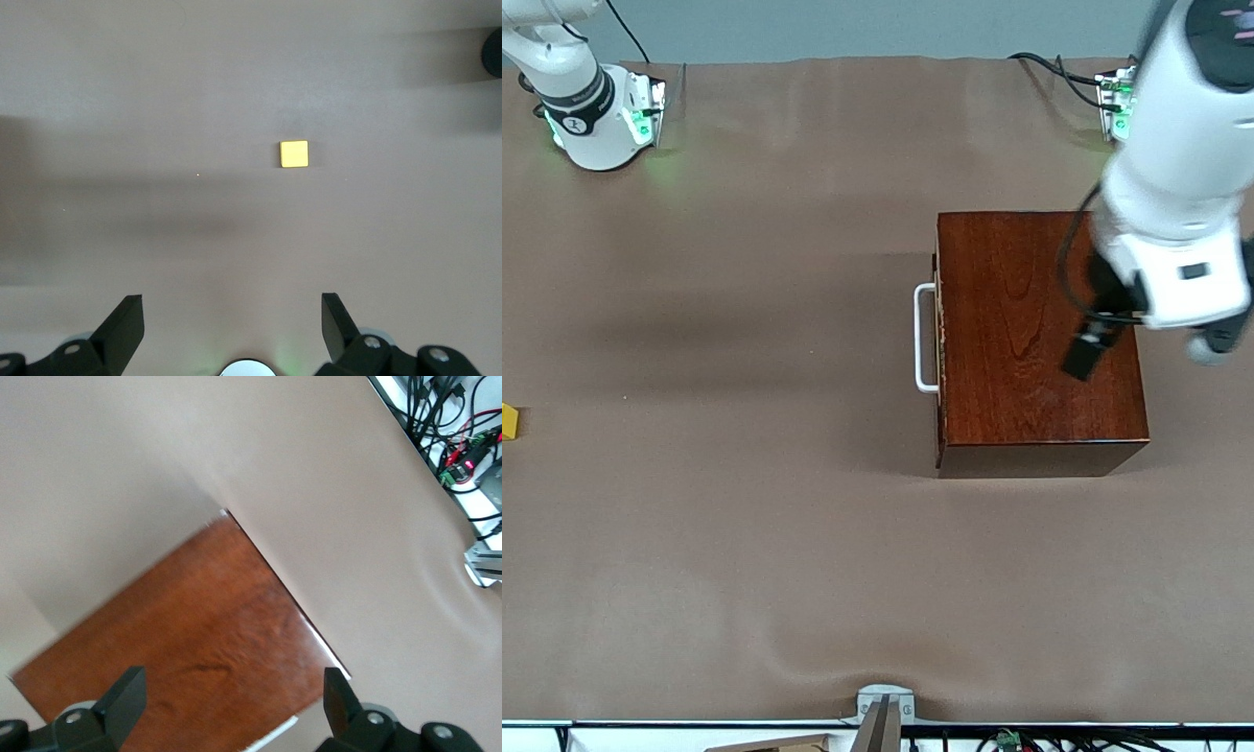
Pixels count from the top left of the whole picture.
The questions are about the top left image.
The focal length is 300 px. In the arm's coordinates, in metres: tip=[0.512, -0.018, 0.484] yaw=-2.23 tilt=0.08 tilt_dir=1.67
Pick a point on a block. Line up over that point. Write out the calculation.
Block: at (293, 153)
Where the gripper would land: (259, 177)
Gap right in the image ~ 0.067 m
Gap up in the image ~ 0.053 m
Image right, in the arm's axes = (cos(yaw), sin(yaw)) = (cos(-2.23), sin(-2.23)) = (-0.612, -0.790)
Image up, in the arm's axes = (-sin(yaw), cos(yaw)) = (0.790, -0.612)
Move = gap right * image right + gap up * image up = 0.067 * (-0.612, -0.790) + 0.053 * (0.790, -0.612) = (0.001, -0.085) m
New position = tip + move = (0.512, -0.018) + (0.001, -0.085) = (0.513, -0.103) m
Length of the move = sqrt(0.001**2 + (-0.085)**2) = 0.085 m
Lined up already (within 0.02 m)? 0.085 >= 0.02, so no
